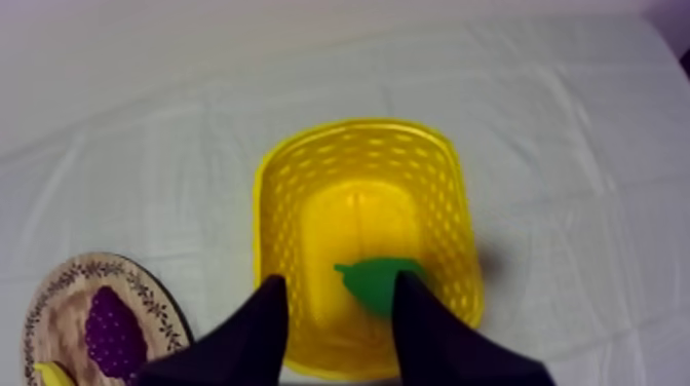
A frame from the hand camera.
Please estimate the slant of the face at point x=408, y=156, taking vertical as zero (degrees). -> 11°.
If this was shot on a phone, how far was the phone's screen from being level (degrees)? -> 20°.
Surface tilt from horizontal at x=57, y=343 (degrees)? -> 4°.
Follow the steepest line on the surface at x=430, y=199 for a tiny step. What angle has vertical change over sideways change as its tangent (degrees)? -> 72°.
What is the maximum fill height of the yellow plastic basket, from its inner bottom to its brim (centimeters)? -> 10.0 centimetres.
